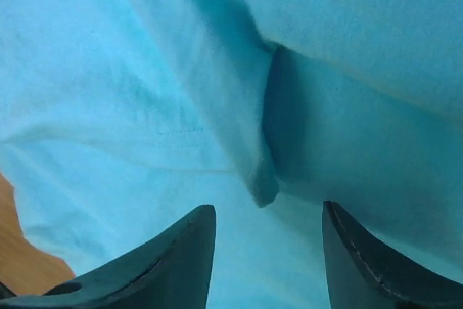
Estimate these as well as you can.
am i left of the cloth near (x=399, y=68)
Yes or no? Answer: yes
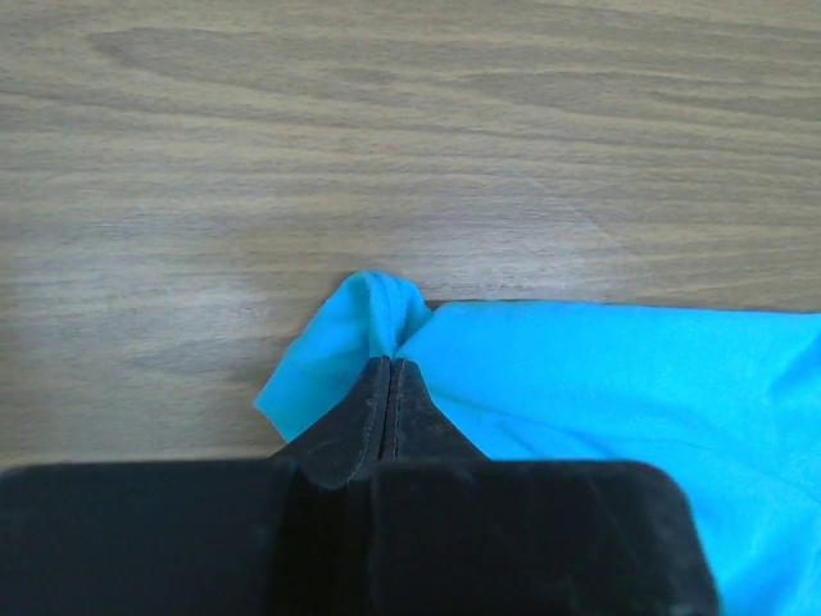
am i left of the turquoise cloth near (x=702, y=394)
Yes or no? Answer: yes
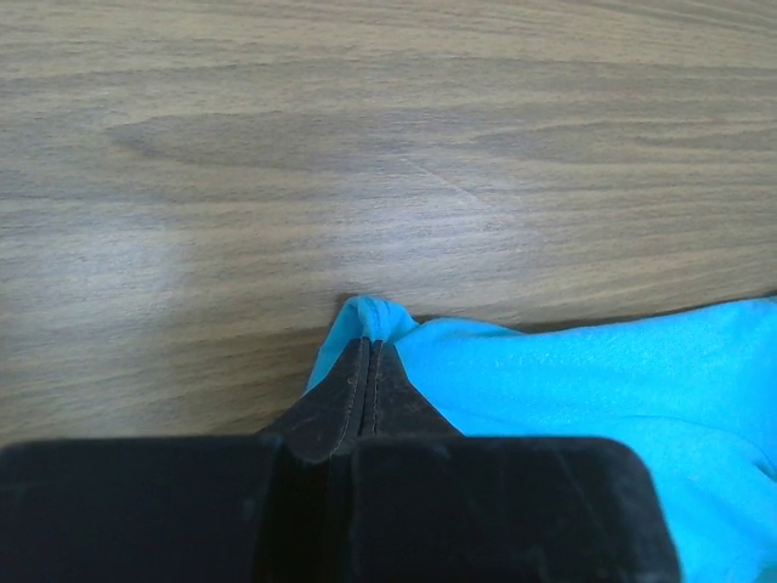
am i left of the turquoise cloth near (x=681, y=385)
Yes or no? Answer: yes
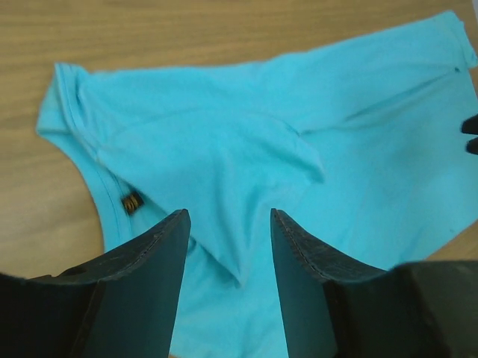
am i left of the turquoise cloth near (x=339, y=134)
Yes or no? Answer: yes
